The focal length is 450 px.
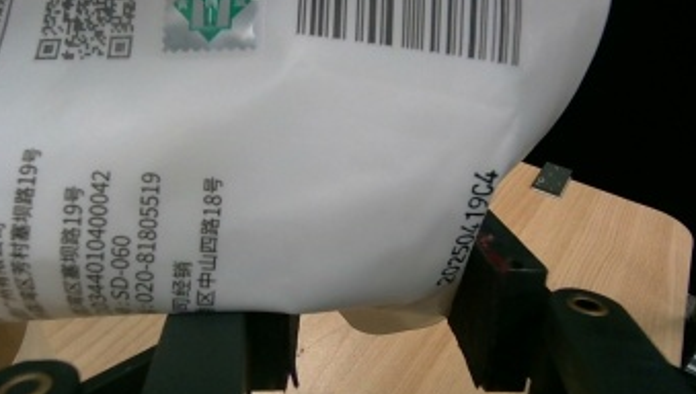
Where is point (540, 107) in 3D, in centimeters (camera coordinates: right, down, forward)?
(2.9, -1.3, 6.9)

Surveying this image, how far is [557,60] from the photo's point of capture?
2.67 inches

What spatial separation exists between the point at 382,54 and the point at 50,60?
4.6 cm

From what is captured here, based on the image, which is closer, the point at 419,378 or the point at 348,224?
the point at 348,224

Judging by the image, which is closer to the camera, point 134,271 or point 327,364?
point 134,271

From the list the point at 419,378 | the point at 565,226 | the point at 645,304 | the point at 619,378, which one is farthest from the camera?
the point at 565,226

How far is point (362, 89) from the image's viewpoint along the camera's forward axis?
0.06 meters

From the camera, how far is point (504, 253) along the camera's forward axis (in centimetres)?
7.6

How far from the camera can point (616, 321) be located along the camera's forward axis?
6.9cm

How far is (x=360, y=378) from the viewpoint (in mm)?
190

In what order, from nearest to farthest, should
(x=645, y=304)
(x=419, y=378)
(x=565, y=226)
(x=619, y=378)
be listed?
1. (x=619, y=378)
2. (x=419, y=378)
3. (x=645, y=304)
4. (x=565, y=226)

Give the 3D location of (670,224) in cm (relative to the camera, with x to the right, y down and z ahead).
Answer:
(21.7, 1.9, 30.8)

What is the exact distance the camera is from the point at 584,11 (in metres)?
0.07

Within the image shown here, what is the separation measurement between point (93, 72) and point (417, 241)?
51mm

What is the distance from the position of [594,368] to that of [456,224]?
26mm

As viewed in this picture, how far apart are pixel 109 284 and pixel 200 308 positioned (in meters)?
0.01

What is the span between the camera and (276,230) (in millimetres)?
61

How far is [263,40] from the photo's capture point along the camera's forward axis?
0.06 m

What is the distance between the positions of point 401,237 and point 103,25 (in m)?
0.05

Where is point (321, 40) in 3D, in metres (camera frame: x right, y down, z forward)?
(-0.004, -0.022, 0.062)

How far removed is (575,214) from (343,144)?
291 millimetres

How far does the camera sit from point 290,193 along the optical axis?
6.1 cm

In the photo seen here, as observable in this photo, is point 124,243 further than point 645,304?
No
